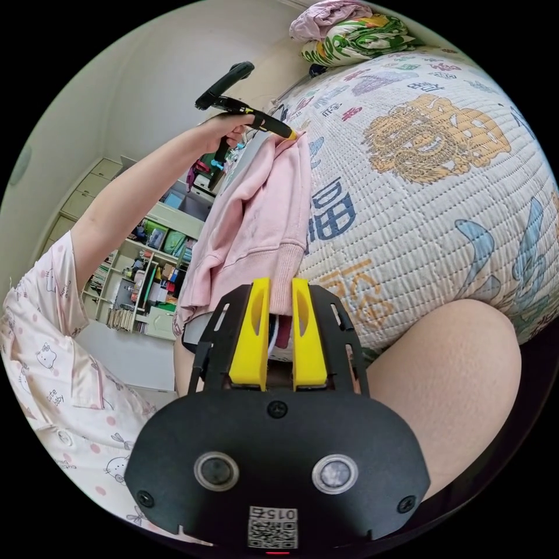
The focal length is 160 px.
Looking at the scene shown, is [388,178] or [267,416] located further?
[388,178]

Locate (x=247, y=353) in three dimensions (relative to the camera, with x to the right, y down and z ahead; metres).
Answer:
(-0.013, 0.032, 0.069)

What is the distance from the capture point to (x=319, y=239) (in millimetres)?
195

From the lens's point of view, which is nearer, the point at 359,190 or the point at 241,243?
the point at 359,190

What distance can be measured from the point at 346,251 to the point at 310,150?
288mm

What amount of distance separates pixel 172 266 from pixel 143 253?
1.972 feet

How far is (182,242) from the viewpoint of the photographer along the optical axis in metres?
2.83

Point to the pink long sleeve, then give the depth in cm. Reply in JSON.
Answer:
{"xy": [257, 215], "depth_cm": 28.2}

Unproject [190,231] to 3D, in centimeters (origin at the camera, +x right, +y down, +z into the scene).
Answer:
(-172.4, -102.1, 290.0)

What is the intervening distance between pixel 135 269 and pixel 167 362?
1849 millimetres

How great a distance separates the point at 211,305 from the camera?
33.8cm

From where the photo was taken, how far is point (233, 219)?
1.036 feet

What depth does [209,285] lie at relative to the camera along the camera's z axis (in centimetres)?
36.6

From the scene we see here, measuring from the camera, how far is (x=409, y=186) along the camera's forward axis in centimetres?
11.4

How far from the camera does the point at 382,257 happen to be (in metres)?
0.13

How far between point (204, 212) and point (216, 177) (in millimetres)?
1558

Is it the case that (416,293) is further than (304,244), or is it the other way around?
(304,244)

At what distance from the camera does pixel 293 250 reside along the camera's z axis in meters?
0.20
